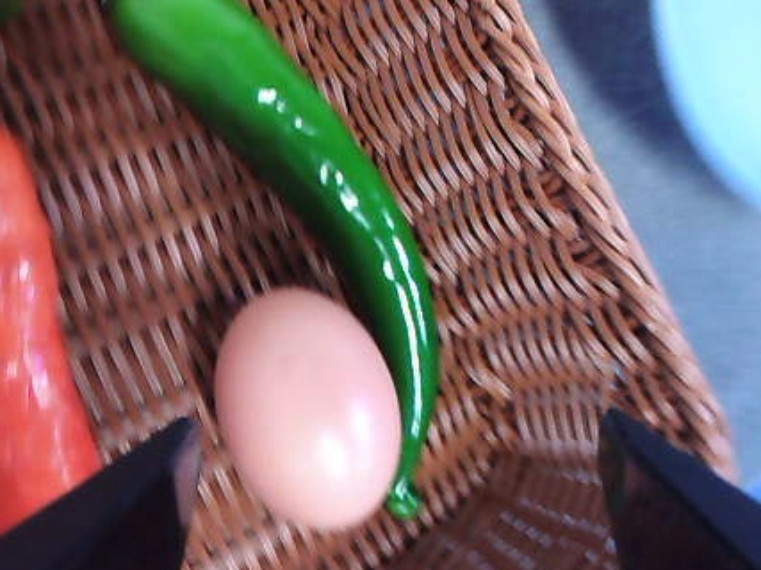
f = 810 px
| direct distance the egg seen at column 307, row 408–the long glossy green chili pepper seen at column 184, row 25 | 10.0 centimetres |
